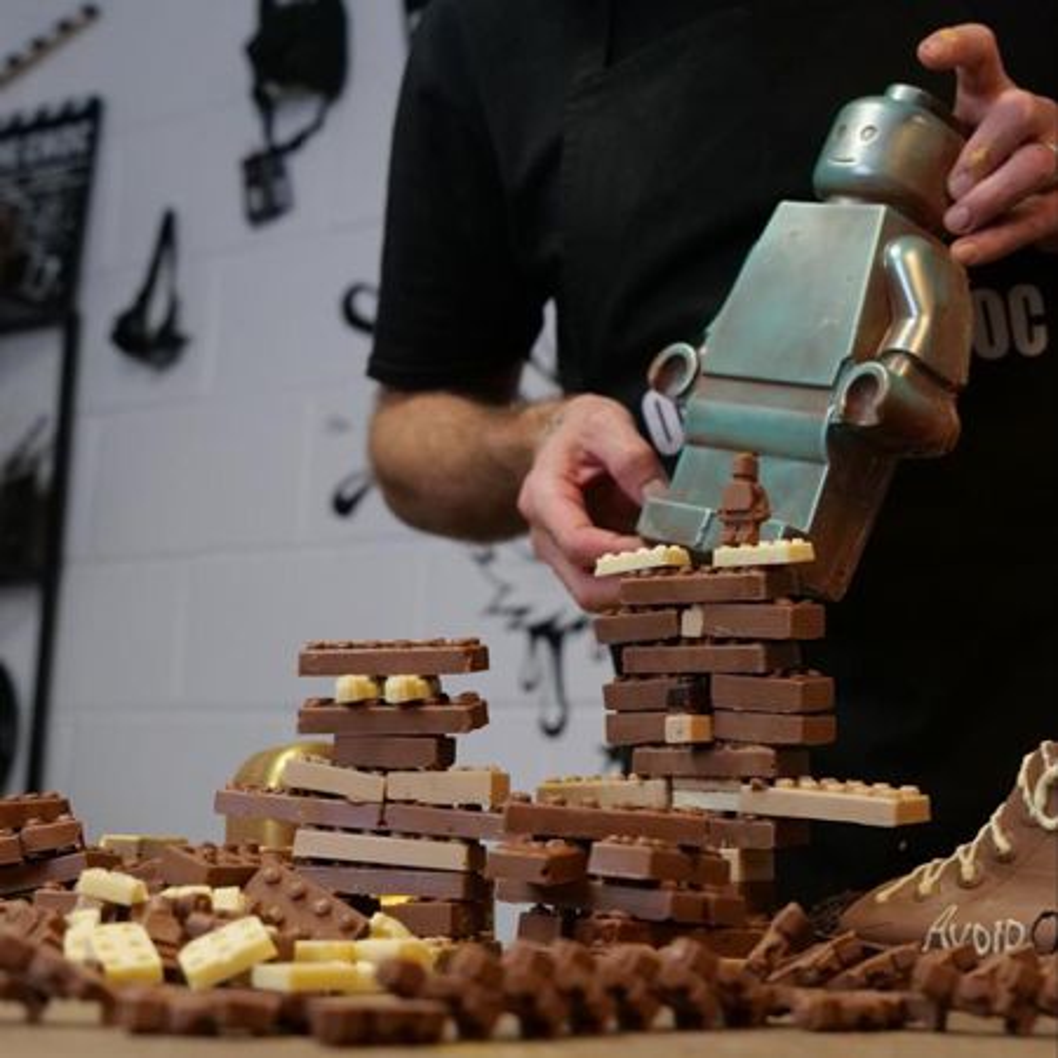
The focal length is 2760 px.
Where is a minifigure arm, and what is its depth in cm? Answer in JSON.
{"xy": [915, 356], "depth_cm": 163.9}
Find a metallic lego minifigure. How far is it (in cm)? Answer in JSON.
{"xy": [828, 344], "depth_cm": 166.8}
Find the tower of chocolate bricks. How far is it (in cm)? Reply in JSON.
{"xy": [391, 786], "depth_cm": 153.1}
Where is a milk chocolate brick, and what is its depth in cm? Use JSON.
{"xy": [393, 718], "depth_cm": 154.3}
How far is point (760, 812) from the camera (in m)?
1.490
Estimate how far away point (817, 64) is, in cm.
208.5
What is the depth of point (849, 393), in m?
1.637
